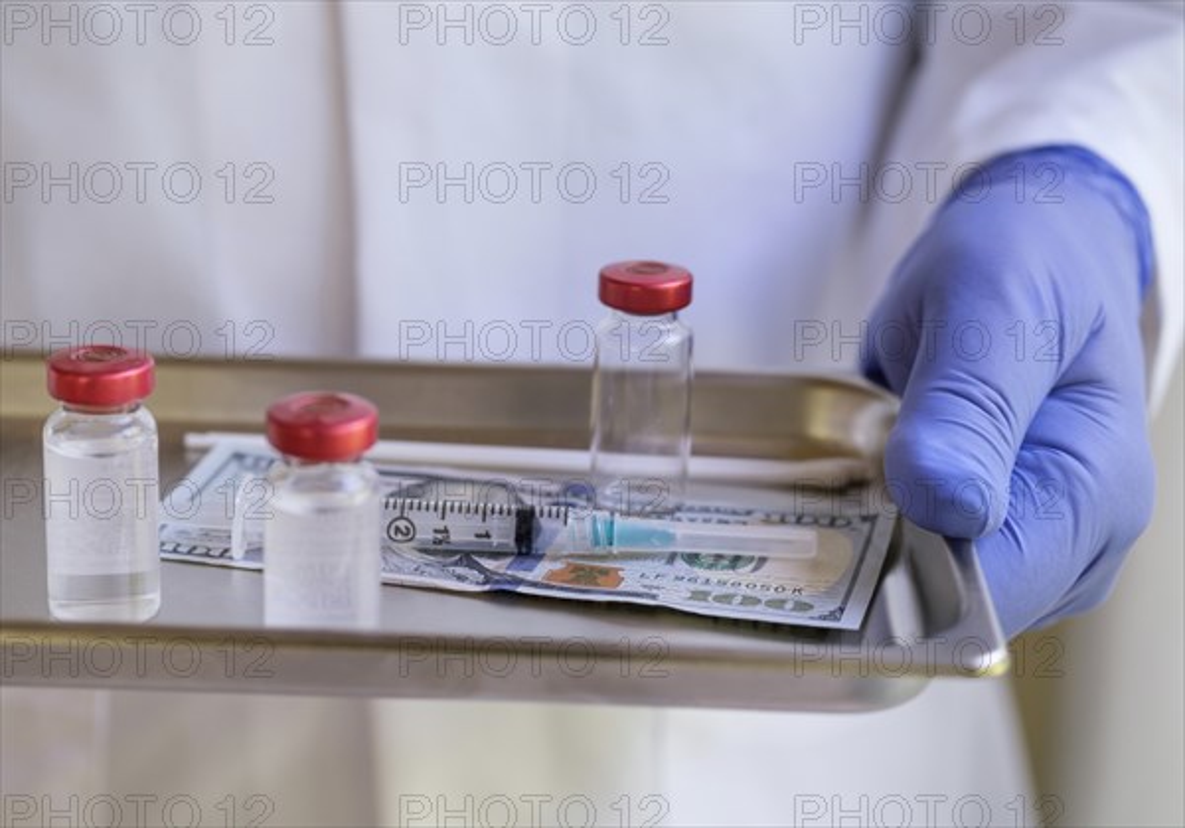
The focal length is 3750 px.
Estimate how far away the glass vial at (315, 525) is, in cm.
70.4
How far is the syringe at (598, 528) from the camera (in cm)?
75.6
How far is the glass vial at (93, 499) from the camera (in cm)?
72.2
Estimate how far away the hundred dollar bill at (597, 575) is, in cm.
74.5
